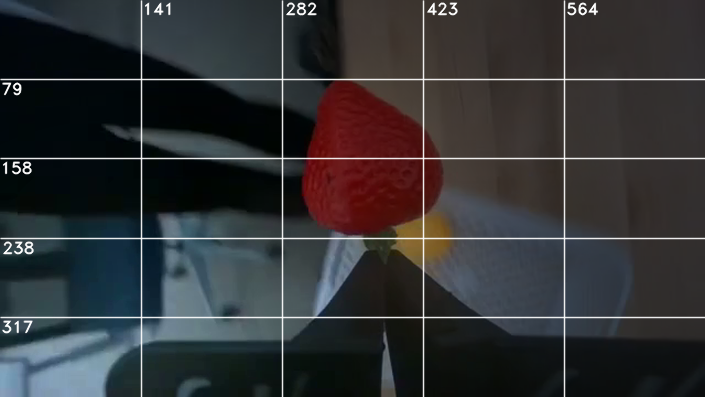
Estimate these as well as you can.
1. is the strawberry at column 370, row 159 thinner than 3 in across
Yes.
